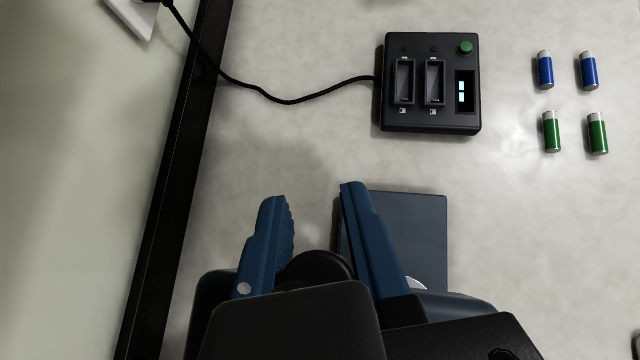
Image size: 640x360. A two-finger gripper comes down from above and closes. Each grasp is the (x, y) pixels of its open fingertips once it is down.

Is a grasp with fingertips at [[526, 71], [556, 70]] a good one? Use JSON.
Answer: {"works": true}

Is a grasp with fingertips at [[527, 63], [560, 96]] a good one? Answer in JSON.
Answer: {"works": false, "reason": "slips"}

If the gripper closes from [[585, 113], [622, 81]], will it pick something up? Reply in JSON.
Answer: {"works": false, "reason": "misses"}

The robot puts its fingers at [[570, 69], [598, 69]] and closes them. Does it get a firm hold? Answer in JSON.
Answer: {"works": true}

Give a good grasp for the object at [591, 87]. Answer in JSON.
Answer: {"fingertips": [[569, 71], [599, 70]]}

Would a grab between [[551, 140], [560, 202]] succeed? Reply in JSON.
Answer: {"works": false, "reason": "finger_hits_object"}

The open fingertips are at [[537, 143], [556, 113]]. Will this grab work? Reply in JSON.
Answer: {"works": false, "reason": "slips"}

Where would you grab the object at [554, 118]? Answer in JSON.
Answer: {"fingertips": [[531, 133], [564, 133]]}

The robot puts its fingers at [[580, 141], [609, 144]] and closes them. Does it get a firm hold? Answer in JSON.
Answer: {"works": true}

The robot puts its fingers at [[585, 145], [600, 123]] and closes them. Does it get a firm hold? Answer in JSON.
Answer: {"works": false, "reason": "too_narrow"}

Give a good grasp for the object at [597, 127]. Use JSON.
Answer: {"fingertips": [[577, 133], [608, 135]]}

